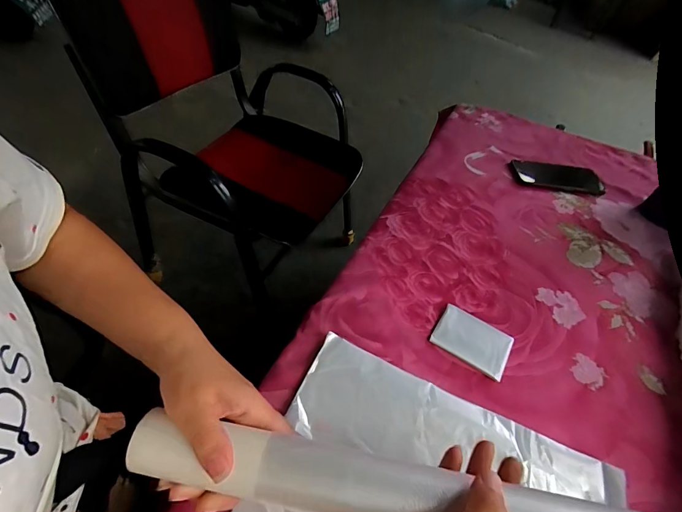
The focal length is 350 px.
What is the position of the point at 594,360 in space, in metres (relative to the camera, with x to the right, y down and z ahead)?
(0.301, 0.123, 0.415)

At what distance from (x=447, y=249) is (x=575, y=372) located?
0.213 metres

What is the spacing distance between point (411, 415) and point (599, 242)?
0.425m

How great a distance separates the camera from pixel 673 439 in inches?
14.27

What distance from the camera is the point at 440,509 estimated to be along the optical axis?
0.666 feet

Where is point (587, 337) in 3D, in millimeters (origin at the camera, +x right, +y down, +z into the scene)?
(306, 102, 434)

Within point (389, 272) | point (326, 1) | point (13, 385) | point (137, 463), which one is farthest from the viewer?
point (326, 1)

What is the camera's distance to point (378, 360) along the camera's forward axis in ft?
1.251

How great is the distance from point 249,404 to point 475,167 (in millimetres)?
574

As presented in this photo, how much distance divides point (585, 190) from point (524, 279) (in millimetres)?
273

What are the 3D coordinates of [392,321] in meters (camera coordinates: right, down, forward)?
(0.063, 0.081, 0.428)

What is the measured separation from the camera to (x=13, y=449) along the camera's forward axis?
18.8 centimetres

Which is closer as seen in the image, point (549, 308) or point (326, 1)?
point (549, 308)

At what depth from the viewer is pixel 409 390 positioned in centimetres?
36.0

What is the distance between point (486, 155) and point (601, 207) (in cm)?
21.5

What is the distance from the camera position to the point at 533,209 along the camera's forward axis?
1.908 feet

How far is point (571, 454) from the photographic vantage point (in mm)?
334

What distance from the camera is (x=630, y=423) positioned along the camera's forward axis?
1.211 feet

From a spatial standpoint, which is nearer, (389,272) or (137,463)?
(137,463)

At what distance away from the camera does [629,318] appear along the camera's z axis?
0.458 metres

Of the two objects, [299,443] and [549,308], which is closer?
[299,443]

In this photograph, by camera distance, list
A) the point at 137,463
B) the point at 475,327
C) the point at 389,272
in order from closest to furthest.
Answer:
1. the point at 137,463
2. the point at 475,327
3. the point at 389,272

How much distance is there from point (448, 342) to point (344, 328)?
12.3cm
